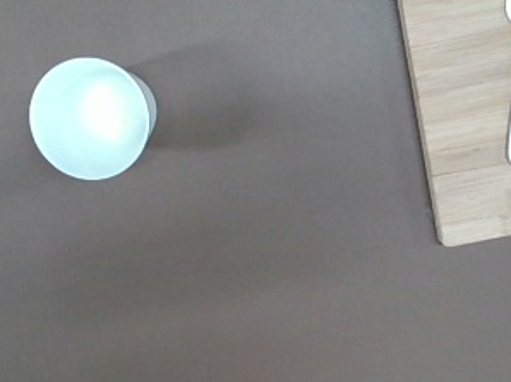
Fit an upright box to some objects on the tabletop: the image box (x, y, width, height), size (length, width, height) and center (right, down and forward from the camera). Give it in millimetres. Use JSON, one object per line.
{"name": "white cup", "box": [29, 58, 127, 122], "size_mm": [72, 68, 77], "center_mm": [-105, -51, 453]}

